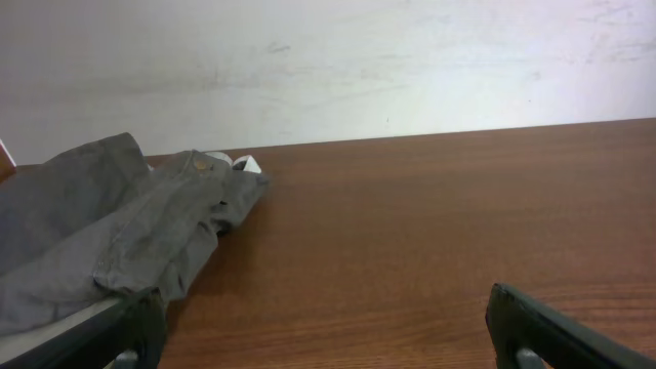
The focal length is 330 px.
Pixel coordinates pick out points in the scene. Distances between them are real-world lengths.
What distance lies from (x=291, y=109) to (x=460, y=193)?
32.1 cm

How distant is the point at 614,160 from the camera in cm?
50.6

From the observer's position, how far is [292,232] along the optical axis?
15.64 inches

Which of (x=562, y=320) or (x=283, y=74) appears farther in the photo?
(x=283, y=74)

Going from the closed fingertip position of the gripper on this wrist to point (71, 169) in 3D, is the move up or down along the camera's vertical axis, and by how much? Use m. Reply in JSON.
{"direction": "up", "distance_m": 0.051}

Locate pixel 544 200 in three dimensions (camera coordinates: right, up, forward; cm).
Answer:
(27.7, -1.9, 42.5)

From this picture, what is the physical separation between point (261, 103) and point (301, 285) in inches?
14.62

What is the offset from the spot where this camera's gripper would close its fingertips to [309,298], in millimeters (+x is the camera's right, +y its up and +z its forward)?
(-18, -72, 214)

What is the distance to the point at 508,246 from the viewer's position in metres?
0.355

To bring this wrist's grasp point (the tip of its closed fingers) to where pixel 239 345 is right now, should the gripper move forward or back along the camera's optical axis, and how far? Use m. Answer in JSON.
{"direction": "forward", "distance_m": 0.175}

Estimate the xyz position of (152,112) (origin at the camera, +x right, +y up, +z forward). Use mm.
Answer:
(-315, 130, 588)

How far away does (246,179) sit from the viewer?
432 mm

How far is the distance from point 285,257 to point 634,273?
0.342m

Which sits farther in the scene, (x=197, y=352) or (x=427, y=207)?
(x=427, y=207)

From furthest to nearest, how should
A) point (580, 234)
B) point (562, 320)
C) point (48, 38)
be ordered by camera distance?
point (48, 38) > point (580, 234) > point (562, 320)

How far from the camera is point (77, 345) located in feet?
0.207

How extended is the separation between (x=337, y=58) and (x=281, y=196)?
258mm

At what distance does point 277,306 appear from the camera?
0.995 feet

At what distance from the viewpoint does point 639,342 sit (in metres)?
0.254

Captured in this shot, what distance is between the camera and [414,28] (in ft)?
1.773

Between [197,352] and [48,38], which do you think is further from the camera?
[48,38]

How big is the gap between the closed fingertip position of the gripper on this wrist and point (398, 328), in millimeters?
209

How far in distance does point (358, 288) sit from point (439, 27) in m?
0.448

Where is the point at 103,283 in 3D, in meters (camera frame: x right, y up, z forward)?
(-0.153, -0.066, 0.222)

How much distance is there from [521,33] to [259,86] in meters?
0.450

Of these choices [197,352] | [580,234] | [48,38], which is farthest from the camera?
[48,38]

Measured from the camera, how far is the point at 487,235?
372mm
